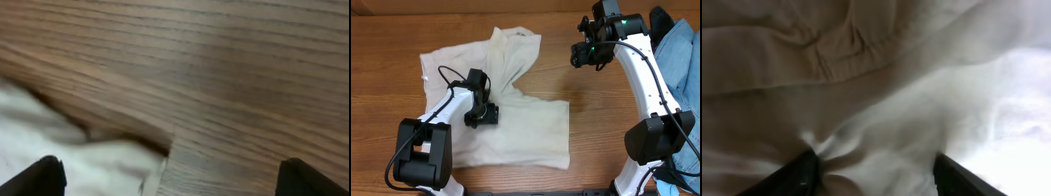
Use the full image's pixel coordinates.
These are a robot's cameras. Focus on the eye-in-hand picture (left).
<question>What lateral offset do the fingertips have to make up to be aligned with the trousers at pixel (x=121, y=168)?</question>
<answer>4.4 cm left</answer>
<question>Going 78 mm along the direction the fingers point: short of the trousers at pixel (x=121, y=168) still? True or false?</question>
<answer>True</answer>
